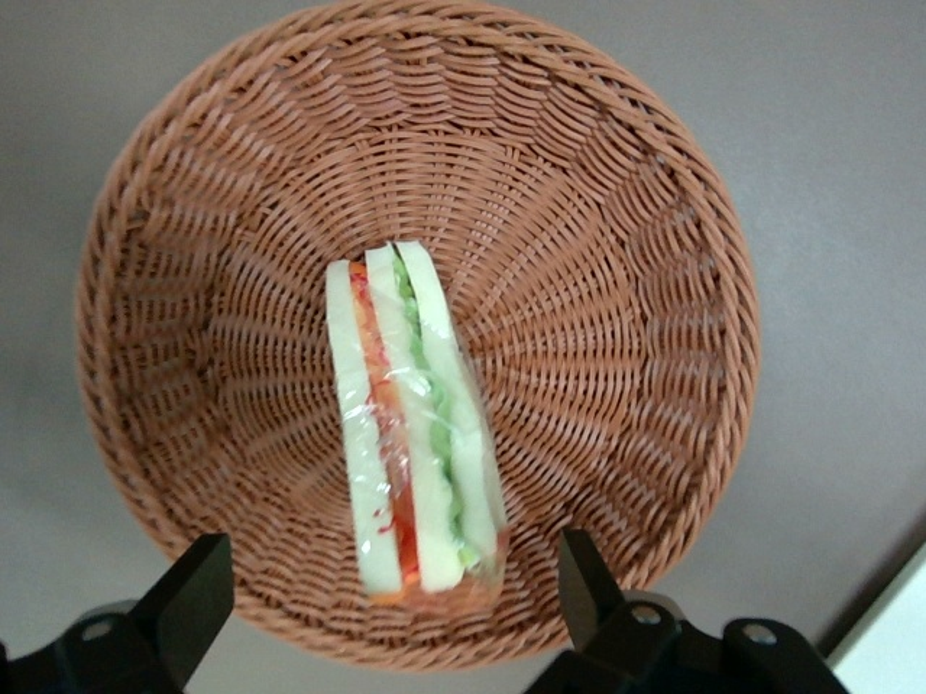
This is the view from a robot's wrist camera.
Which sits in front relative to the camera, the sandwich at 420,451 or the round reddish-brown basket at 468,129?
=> sandwich
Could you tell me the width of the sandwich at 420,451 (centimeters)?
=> 5.1
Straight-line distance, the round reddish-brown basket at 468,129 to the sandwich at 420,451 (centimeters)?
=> 15.4
